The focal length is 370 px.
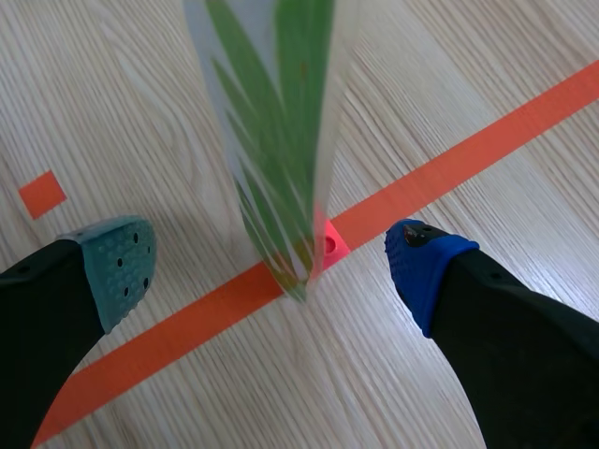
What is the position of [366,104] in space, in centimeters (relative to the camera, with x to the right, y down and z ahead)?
(3.6, -6.9, 21.3)

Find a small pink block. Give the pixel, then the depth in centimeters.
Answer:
(328,244), 19.3 centimeters

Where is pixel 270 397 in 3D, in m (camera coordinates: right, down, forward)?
(-0.017, 0.083, 0.174)

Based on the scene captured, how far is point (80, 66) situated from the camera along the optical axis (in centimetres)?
21.5

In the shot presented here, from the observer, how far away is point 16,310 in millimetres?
73

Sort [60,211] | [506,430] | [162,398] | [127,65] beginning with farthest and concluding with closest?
[127,65] > [60,211] > [162,398] > [506,430]

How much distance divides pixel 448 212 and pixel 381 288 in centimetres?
5.6

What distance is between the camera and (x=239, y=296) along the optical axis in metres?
0.185

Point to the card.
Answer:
(271, 122)

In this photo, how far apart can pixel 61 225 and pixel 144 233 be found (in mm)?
110

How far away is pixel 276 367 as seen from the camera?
7.00 inches

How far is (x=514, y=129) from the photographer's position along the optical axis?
21.2 cm

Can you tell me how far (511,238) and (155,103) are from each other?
0.213 meters

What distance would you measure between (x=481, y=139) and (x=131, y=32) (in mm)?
219

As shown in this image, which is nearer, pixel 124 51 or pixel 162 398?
pixel 162 398

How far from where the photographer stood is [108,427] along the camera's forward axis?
169 millimetres

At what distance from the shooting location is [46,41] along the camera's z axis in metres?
0.218

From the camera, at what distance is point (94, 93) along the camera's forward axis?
21.1cm

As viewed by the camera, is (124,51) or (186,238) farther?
(124,51)
